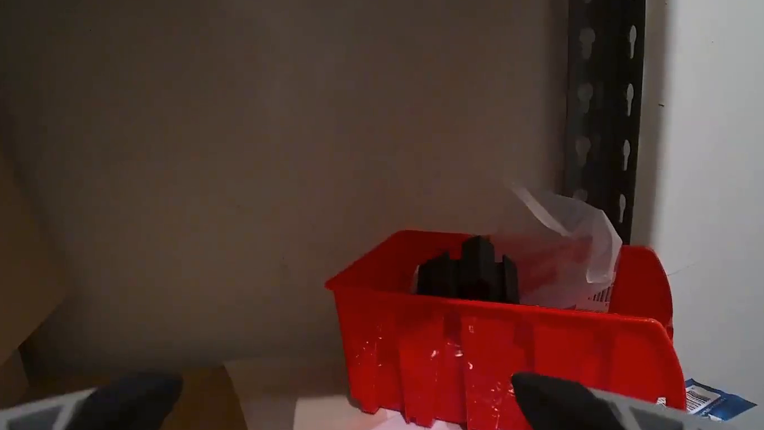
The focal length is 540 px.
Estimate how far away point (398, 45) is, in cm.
36.7
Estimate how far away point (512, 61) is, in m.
0.374
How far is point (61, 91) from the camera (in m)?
0.367
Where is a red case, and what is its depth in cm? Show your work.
Location: (428, 359)
Opposite edges: (340, 329), (675, 353)
Span in pixels = sqrt((675 - 340)^2 + (353 - 329)^2) = 336 px
Physical span: about 14.5 cm
Distance = focal length * physical span / span in pixels = 540 * 14.5 / 336 = 23.3 cm
